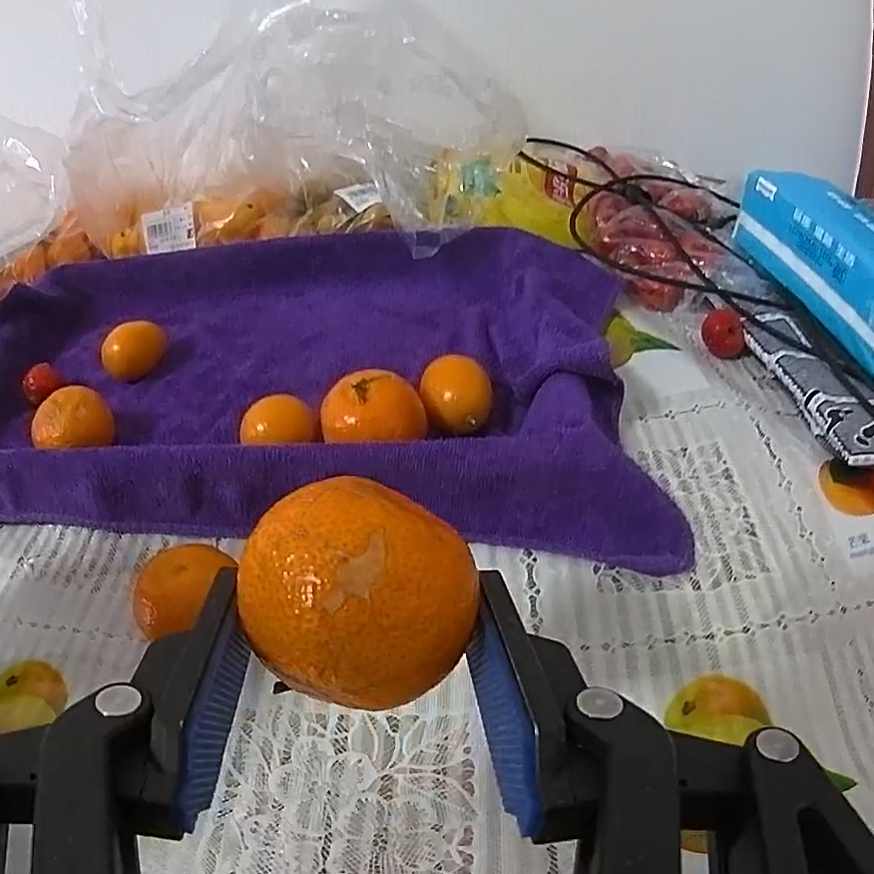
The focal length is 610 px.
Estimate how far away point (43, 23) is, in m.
0.430
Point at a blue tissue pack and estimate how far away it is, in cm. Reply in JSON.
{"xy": [859, 275], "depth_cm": 24.5}
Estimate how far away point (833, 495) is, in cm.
21.2
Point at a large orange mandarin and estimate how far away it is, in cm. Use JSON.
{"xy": [355, 587], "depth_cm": 9.8}
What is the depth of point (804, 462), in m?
0.230
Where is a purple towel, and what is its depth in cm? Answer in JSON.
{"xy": [255, 321], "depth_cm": 37.5}
